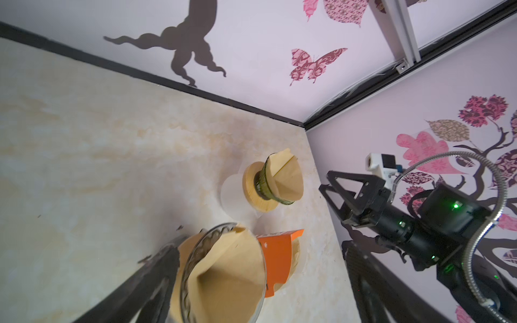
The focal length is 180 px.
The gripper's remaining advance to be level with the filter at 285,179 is 25 centimeters.
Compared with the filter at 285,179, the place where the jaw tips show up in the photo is lower.
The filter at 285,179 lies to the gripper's right.
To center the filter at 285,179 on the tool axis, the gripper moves 5 centimeters to the right and 12 centimeters down.
